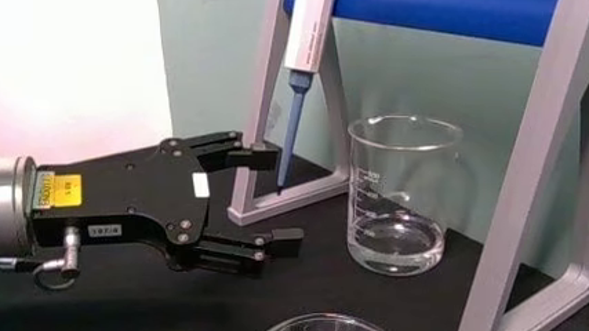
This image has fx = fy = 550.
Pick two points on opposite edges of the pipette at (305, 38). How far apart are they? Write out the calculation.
Real span ≈ 2.9 cm
Edges: (289, 36), (324, 41)
Span in the image = sqrt((324 - 289)^2 + (41 - 36)^2) = 35 px
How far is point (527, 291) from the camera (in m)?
0.448
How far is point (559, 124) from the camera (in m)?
0.301
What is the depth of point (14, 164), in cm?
29.2
